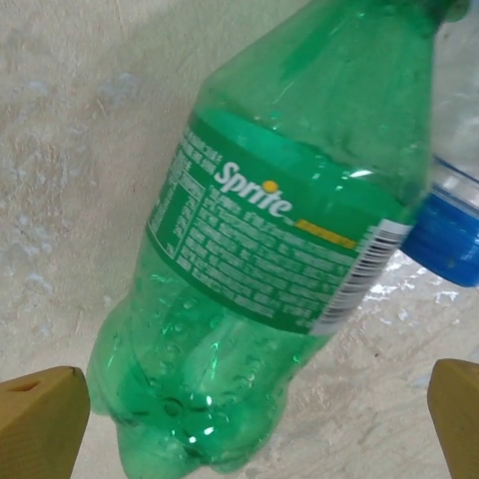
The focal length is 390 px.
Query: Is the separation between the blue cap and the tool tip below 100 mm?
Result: Yes.
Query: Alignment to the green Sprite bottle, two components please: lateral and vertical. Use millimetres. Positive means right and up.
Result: (2, 31)
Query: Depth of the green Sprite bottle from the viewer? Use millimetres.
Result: 79
